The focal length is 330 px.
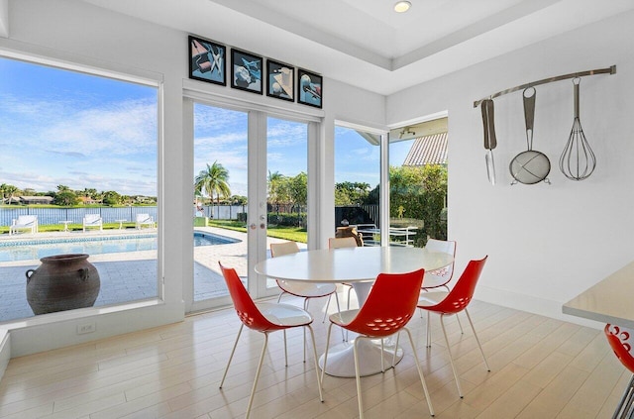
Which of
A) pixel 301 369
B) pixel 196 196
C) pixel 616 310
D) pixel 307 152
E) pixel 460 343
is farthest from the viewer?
pixel 307 152

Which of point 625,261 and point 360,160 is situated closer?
point 625,261

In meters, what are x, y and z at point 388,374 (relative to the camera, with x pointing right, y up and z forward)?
(0.49, -1.12, 2.25)

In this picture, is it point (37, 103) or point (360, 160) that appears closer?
point (37, 103)

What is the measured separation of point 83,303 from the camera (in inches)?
113

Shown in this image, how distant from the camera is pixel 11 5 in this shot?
2475 millimetres

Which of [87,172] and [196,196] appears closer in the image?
[87,172]

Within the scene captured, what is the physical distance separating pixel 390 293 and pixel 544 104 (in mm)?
3020

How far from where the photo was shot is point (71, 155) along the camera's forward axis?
2.86m

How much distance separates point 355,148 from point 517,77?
2164 mm

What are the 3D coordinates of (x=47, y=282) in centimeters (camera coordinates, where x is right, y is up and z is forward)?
(-222, -60, 273)

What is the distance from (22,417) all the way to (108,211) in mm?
1699

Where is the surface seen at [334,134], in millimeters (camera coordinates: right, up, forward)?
(238, 1032, 4555)

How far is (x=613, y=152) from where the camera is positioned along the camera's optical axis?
9.80ft

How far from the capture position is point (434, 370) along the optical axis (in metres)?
2.30

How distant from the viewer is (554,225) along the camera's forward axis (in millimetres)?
3363

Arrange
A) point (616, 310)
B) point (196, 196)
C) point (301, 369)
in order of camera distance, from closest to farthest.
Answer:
point (616, 310) < point (301, 369) < point (196, 196)

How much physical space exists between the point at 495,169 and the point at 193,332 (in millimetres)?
3620

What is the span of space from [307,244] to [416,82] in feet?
8.77

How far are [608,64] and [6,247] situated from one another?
5363 millimetres

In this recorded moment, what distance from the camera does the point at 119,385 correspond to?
2.12 m

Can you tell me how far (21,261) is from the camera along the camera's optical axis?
2670 mm

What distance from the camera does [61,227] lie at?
2.83 meters
